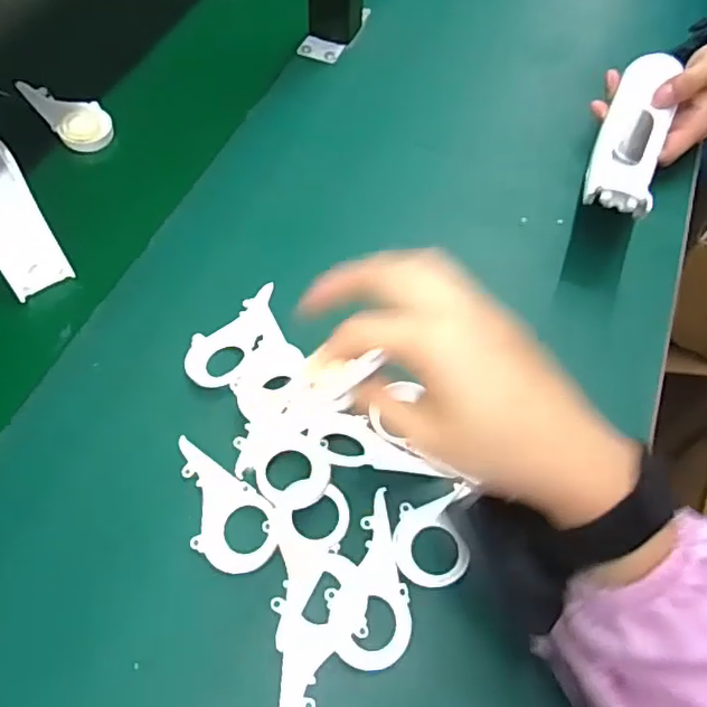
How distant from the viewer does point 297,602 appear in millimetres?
351

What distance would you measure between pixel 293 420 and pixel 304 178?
9.52 inches

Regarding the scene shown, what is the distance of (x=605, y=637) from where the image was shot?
10.94 inches

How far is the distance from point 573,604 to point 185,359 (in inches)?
11.01

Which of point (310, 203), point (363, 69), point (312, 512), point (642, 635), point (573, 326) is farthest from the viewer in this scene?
point (363, 69)

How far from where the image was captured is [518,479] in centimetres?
27.3

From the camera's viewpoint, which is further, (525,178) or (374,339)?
(525,178)

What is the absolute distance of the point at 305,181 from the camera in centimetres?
54.4

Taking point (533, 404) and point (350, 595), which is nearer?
point (533, 404)

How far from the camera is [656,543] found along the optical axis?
0.887 feet

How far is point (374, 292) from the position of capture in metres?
0.298

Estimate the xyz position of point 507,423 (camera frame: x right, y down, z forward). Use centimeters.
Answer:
(6.6, 3.0, 27.1)

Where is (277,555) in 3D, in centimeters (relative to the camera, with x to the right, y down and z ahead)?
(-4.3, 11.6, 36.4)

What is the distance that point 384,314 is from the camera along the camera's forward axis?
0.291 m

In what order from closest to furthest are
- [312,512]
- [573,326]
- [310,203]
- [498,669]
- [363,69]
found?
[498,669], [312,512], [573,326], [310,203], [363,69]

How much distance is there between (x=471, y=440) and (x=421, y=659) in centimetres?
14.4

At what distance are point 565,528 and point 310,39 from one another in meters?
0.548

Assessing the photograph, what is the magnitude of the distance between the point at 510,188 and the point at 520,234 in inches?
2.16

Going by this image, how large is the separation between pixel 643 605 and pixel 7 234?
461mm

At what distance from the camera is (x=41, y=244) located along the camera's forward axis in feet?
1.542

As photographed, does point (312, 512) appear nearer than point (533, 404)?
No

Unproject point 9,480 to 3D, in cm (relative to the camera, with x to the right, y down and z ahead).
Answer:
(-20.7, 7.6, 38.1)

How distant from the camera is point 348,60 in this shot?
63.0 centimetres
